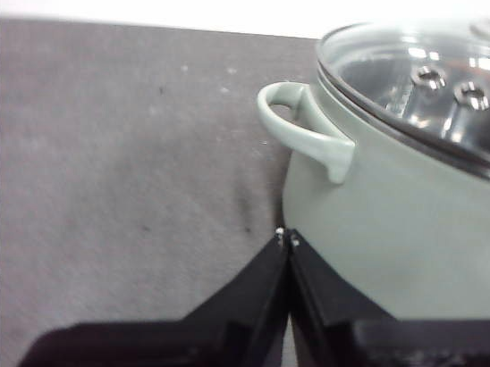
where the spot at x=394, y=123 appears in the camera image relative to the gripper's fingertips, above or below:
Above.
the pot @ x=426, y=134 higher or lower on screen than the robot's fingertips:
Higher.
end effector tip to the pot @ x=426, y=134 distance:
8 centimetres.
